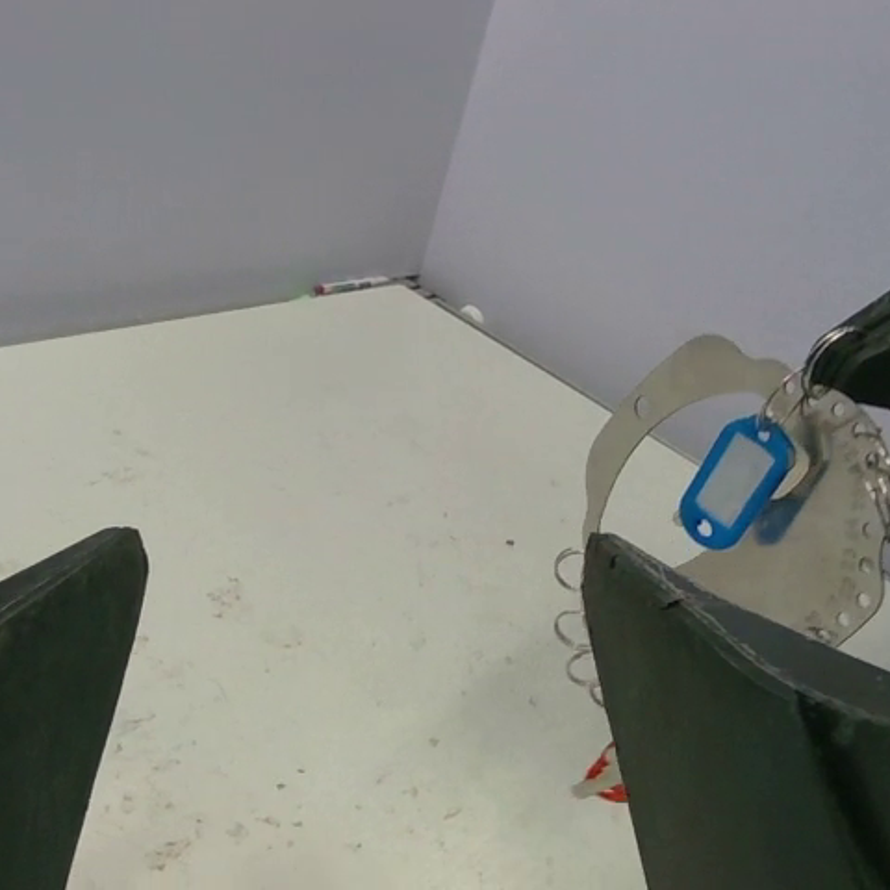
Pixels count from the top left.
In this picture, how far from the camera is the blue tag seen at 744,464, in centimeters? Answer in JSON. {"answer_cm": 23.1}
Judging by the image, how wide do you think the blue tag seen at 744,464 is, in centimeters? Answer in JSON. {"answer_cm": 2.1}
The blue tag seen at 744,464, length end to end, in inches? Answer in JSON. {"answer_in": 1.6}
